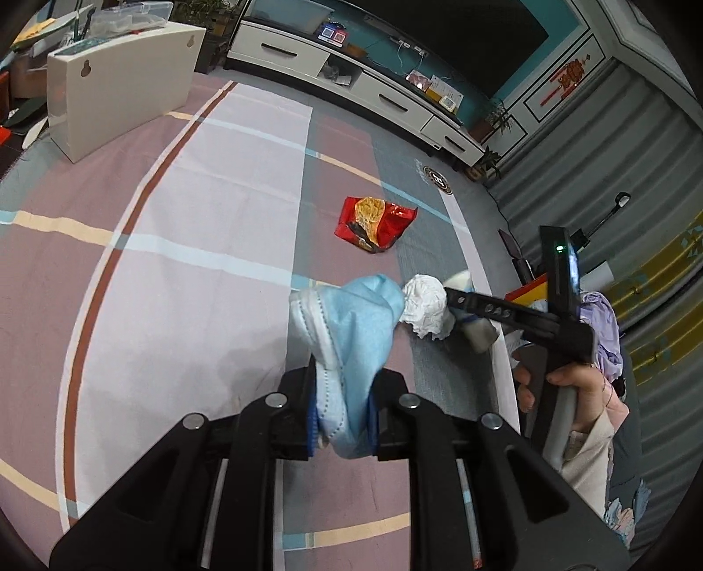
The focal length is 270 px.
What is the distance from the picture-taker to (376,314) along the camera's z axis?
95 mm

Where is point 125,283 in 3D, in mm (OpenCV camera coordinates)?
(-154, 1, 147)

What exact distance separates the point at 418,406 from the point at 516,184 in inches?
110.85

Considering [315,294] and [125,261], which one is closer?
[315,294]

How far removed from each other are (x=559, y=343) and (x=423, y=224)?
0.264 meters

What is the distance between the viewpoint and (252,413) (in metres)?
0.069

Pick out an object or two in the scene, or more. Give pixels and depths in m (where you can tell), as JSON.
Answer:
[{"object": "white TV cabinet", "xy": [352, 75], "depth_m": 1.382}, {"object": "white board", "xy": [123, 92]}, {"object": "patterned carpet", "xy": [197, 198], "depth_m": 0.211}, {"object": "light blue face mask", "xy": [352, 324], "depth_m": 0.093}, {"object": "tissue", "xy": [425, 306], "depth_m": 0.237}]

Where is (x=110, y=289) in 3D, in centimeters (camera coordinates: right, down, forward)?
(-16.3, 0.5, 13.8)

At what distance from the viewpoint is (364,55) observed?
126.3cm

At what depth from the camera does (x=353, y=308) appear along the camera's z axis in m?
0.097

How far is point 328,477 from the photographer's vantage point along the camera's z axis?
0.154 meters

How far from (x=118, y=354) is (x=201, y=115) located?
302 mm

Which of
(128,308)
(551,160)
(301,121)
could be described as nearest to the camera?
(128,308)

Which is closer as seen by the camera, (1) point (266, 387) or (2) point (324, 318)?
(2) point (324, 318)

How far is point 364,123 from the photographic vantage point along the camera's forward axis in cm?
159.5

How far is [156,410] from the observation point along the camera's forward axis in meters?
0.123

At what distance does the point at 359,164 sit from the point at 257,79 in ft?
5.044

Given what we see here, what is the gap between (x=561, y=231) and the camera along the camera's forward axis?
17.1cm
